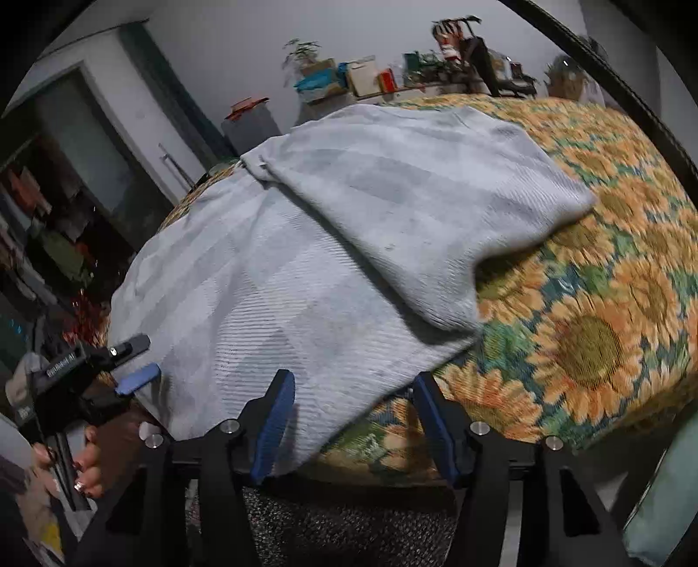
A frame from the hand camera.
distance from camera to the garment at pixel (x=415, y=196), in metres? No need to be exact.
0.18 metres
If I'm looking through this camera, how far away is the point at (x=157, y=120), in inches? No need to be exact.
64 inches
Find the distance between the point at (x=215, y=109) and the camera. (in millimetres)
1989 millimetres
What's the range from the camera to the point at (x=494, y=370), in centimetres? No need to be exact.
12 centimetres
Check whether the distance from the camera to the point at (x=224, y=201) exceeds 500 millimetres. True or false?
false
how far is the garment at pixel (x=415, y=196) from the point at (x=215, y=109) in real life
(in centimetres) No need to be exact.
304 centimetres
